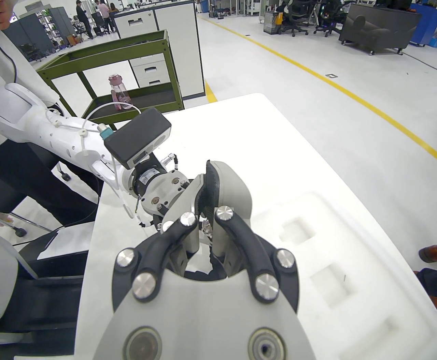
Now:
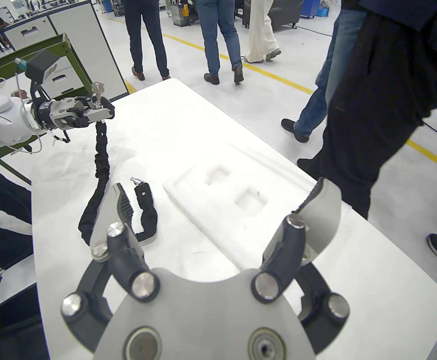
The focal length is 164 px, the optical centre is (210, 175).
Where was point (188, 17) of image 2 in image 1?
[280, 25]
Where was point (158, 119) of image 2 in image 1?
[236, 135]
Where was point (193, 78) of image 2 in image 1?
[271, 89]
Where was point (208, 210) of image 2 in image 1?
hidden
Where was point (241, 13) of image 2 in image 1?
[339, 28]
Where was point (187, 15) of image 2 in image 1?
[280, 23]
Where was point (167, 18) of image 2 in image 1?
[258, 24]
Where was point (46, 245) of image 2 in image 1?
[104, 235]
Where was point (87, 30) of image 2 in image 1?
[186, 29]
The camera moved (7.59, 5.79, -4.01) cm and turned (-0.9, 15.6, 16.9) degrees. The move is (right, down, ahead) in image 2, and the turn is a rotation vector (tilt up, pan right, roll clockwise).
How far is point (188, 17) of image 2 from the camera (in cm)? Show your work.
Same point in image 1: (280, 25)
Lens distortion: too large to triangulate
Estimated depth ~ 353.6 cm
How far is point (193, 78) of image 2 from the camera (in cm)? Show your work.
Same point in image 1: (271, 89)
Lens distortion: small
Without the rotation = (271, 89) rotated by (0.9, -15.6, -16.9) degrees = (198, 82)
Disparity in x = 198 - 193 = 5 px, too small to triangulate
Estimated depth ~ 201.4 cm
